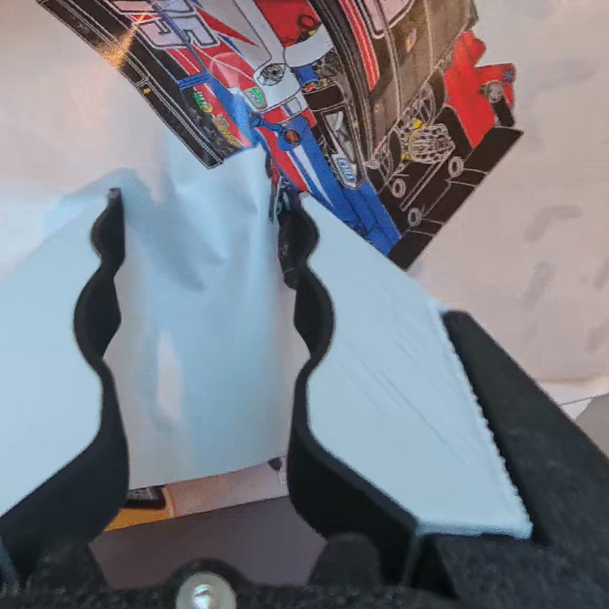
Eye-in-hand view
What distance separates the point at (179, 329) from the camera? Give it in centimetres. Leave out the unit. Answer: 15.9
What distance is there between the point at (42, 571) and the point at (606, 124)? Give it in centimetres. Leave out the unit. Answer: 16.7
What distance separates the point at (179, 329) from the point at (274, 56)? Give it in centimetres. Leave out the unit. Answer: 8.1
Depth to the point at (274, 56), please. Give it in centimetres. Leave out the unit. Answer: 13.5
